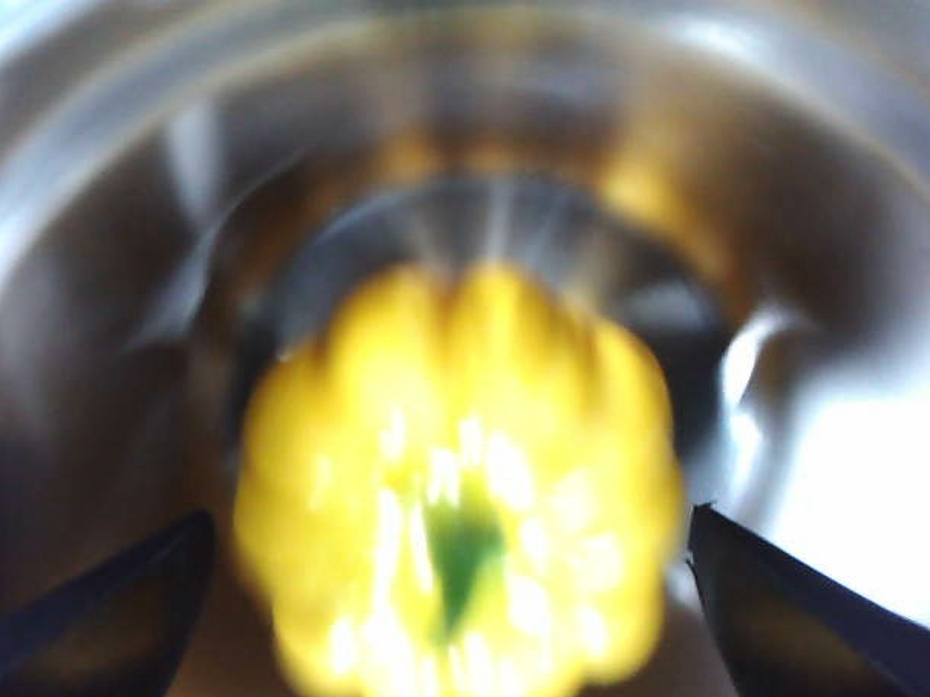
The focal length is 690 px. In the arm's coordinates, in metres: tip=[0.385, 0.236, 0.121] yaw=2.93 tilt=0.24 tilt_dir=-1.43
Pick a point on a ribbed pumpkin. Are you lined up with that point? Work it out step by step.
Ribbed pumpkin: pixel (455, 569)
Going straight down, the gripper lands at: (457, 531)
Gap right in the picture ≈ 0.001 m
Gap up in the picture ≈ 0.003 m
Picture right, in the arm's axes = (cos(yaw), sin(yaw)) = (cos(2.93), sin(2.93)) = (-0.978, 0.210)
Picture up, in the arm's axes = (-sin(yaw), cos(yaw)) = (-0.210, -0.978)
Move = gap right × picture right + gap up × picture up = 0.001 × (-0.978, 0.210) + 0.003 × (-0.210, -0.978) = (-0.002, -0.003) m
New position = tip + move = (0.385, 0.236) + (-0.002, -0.003) = (0.383, 0.233) m
Distance to move = √((-0.002)² + (-0.003)²) = 0.004 m
Lined up (within 0.02 m)? 0.004 < 0.02, so yes
